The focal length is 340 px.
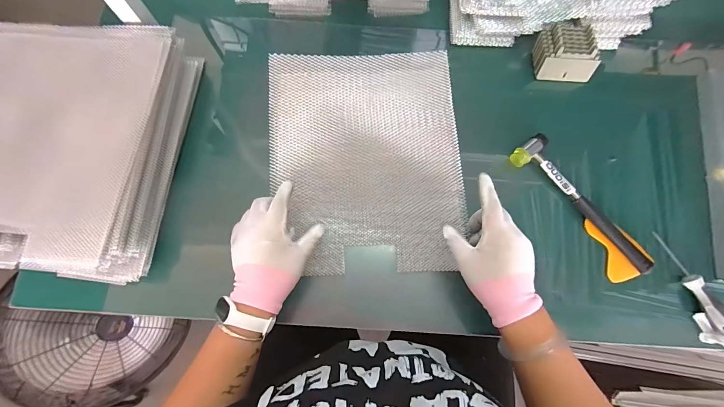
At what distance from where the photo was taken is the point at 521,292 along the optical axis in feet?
1.265

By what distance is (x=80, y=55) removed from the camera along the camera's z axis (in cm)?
48.9

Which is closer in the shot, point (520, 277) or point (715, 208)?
point (520, 277)

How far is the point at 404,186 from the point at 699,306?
0.435 meters

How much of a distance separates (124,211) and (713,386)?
1069mm

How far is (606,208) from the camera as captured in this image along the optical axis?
2.384ft

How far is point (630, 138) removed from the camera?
2.284 ft

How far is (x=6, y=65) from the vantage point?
496 mm

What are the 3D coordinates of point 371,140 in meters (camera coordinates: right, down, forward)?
(0.015, -0.095, 0.509)

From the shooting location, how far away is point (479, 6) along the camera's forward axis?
514mm

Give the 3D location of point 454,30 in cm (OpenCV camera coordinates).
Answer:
(15.5, -28.9, 56.6)

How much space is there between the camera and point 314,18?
0.597 meters

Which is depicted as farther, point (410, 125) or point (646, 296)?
point (646, 296)

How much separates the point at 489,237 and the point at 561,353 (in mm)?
147

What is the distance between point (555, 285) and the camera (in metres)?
0.835

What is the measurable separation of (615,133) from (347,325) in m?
0.694

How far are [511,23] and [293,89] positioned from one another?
0.356 meters

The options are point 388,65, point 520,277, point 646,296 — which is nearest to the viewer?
point 520,277

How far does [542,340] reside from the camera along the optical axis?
14.93 inches

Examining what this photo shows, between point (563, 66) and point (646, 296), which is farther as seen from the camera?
point (646, 296)

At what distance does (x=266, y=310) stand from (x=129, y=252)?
200 millimetres

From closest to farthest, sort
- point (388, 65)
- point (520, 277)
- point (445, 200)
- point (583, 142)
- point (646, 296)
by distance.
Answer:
point (520, 277) → point (445, 200) → point (388, 65) → point (646, 296) → point (583, 142)

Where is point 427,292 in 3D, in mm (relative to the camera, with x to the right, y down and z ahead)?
(105, 143, 546)
